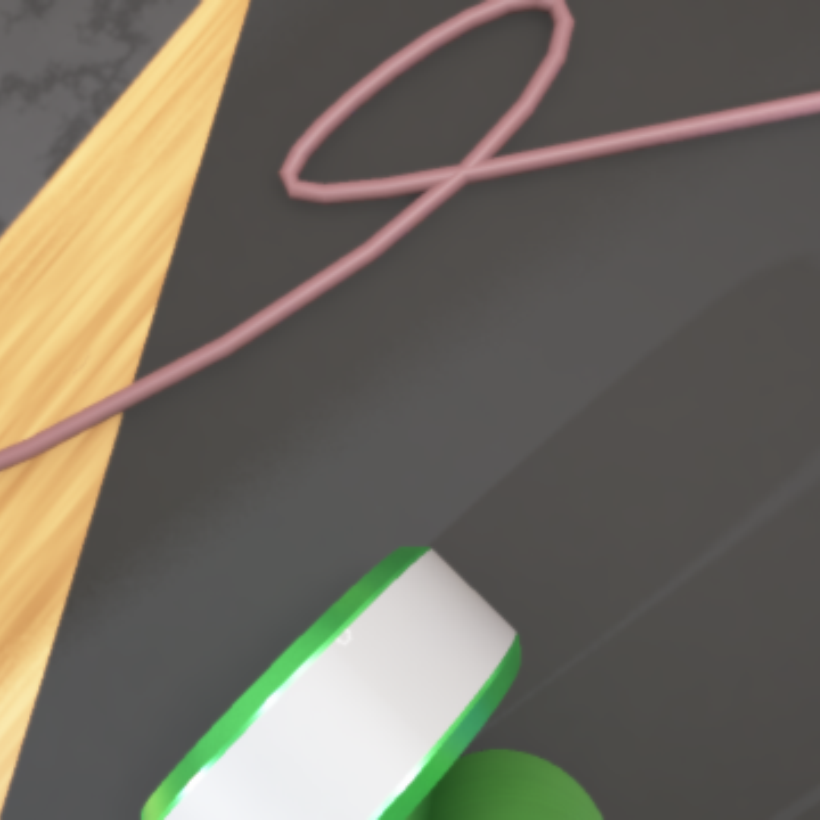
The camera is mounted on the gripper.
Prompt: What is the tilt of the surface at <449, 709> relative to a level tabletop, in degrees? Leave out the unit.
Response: 37

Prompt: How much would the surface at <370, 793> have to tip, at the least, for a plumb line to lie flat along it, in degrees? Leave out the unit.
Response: 80

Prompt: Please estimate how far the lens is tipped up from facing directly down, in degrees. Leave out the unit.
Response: 9

